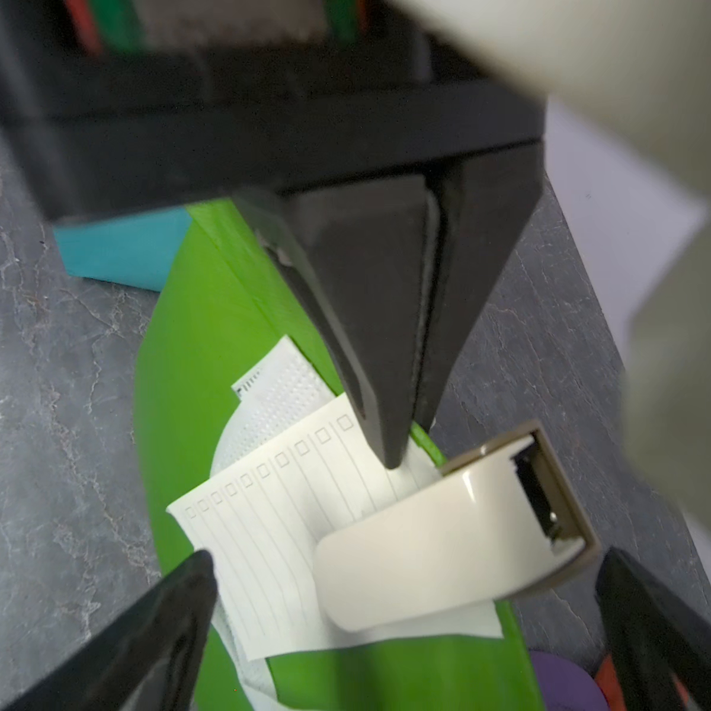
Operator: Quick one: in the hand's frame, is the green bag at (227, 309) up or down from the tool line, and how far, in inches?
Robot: Up 1.5 in
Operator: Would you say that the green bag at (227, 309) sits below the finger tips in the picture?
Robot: No
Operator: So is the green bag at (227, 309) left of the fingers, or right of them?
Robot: Left
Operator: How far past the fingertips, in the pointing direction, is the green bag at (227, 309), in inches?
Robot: About 2.3 in
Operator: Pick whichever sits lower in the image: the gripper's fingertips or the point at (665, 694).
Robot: The point at (665, 694)
